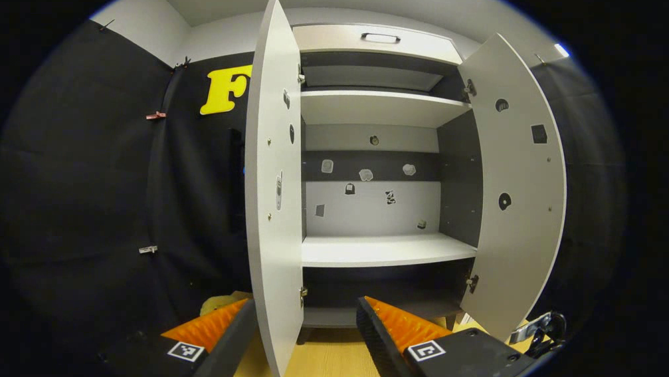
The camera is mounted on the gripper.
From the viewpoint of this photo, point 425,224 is 72.9 cm away.
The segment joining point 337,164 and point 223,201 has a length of 51.7 cm.
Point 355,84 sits 71.1 cm from the camera.
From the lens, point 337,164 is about 72.4 cm away.
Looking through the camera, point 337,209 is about 72.3 cm away.
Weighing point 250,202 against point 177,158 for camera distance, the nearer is point 250,202.
